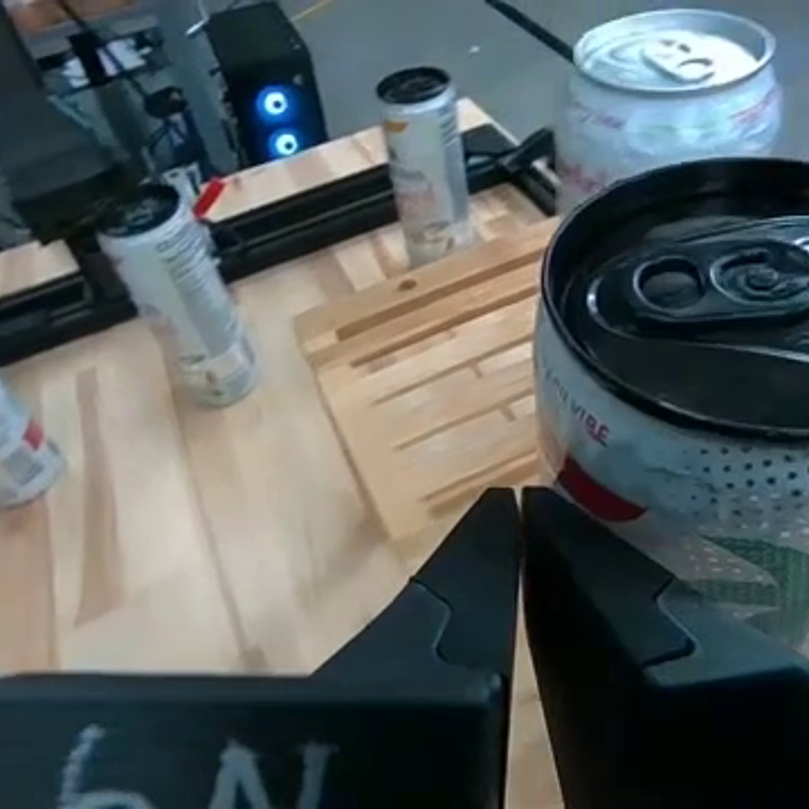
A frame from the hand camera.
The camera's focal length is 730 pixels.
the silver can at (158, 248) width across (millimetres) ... 53
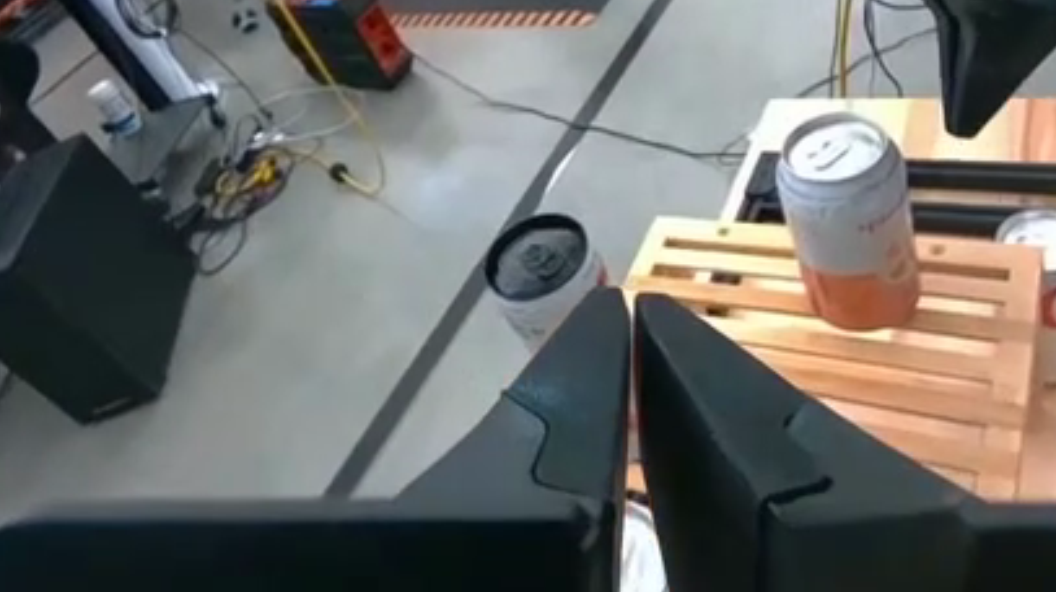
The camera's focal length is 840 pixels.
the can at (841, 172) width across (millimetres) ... 63
